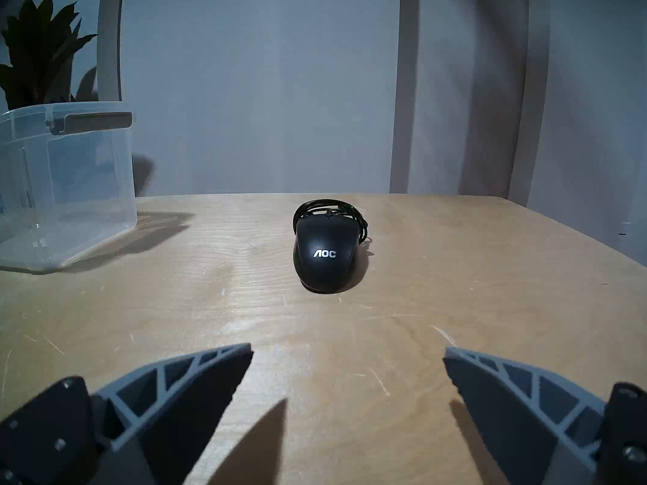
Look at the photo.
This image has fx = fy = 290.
[request] Can I get the width of the black AOC mouse, in centimeters?
[reply] Around 5.3 cm
[request] What's the camera depth reading for the black AOC mouse, in centimeters?
[reply] Around 25.2 cm
